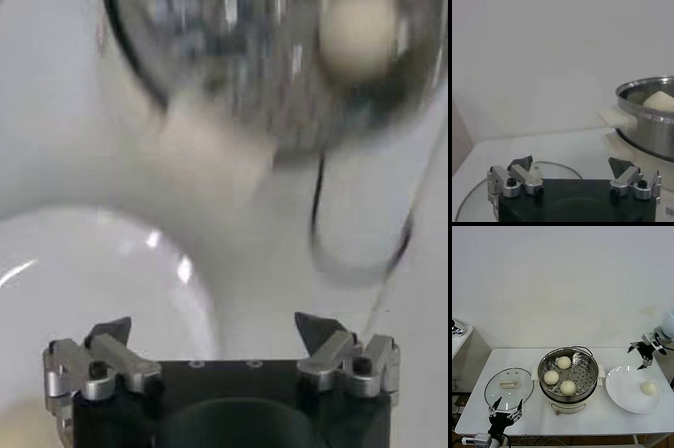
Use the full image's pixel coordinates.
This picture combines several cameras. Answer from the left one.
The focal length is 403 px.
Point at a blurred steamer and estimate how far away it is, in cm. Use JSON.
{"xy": [279, 72], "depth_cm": 35.9}
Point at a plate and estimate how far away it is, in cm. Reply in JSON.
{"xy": [50, 305], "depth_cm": 42.6}
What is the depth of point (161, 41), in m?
0.326
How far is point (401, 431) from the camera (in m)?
0.459
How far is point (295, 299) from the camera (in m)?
0.527
